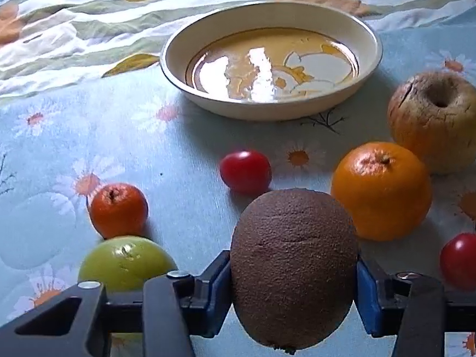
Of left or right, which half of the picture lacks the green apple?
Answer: Right
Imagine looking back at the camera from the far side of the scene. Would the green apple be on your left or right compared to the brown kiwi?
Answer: Right
